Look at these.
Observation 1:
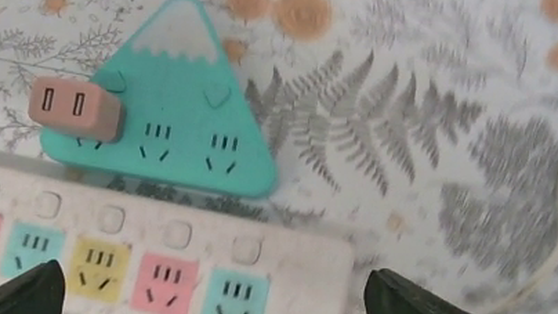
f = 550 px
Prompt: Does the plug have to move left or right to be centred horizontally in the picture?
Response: Right

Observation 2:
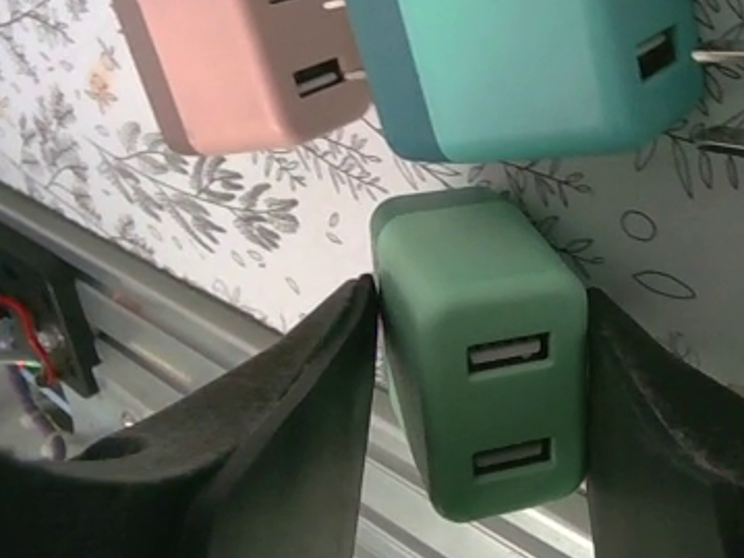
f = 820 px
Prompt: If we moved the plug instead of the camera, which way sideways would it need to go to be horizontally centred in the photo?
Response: Left

